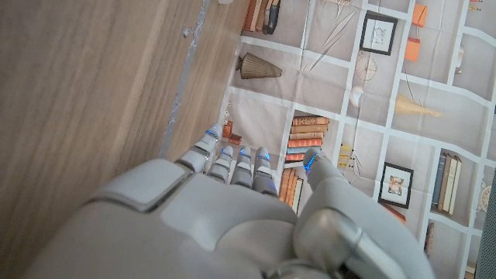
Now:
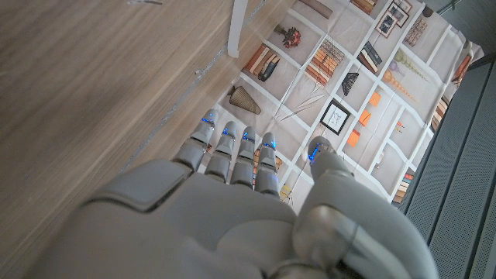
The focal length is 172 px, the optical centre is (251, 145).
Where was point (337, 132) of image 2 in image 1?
[387, 51]
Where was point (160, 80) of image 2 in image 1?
[127, 49]
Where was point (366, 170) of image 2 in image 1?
[445, 82]
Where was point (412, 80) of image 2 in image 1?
out of view
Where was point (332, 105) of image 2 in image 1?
[369, 20]
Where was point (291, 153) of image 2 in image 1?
[335, 104]
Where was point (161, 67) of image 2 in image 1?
[115, 17]
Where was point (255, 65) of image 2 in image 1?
[254, 19]
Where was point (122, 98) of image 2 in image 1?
[58, 94]
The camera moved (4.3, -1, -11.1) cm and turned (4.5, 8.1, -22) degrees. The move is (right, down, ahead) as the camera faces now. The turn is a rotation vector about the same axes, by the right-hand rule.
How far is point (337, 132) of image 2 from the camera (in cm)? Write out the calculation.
Match in image 1: (387, 51)
Lens distortion: small, but non-square pixels can throw off triangulation
Depth ≈ 70.1 cm
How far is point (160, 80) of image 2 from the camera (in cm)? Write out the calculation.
Match in image 1: (127, 49)
Lens distortion: small, but non-square pixels can throw off triangulation
Depth ≈ 23.9 cm
